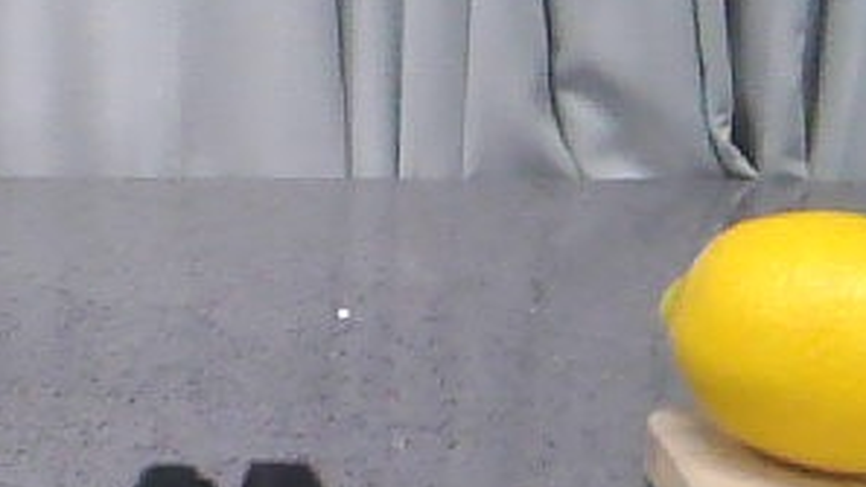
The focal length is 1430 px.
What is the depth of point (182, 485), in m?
0.109
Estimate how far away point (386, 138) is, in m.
0.732
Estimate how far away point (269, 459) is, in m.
0.416
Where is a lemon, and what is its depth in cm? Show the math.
Position in the image: (841, 339)
Opposite edges: (861, 214), (861, 473)
Span in pixels = 473 - 214 = 259 px
Actual span ≈ 6.4 cm
Depth = focal length · actual span / span in pixels = 1430 · 6.4 / 259 = 35.3 cm
